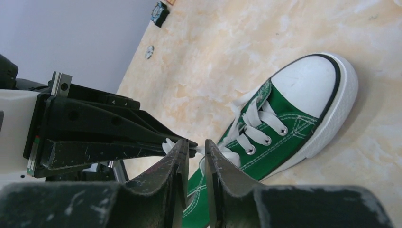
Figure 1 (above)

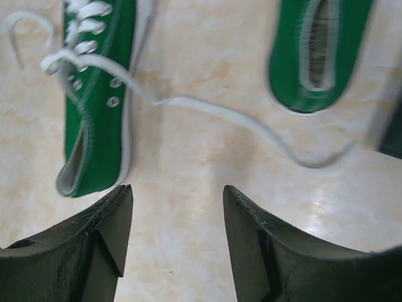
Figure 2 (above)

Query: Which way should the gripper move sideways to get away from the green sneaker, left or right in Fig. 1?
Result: left
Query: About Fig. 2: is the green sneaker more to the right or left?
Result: left
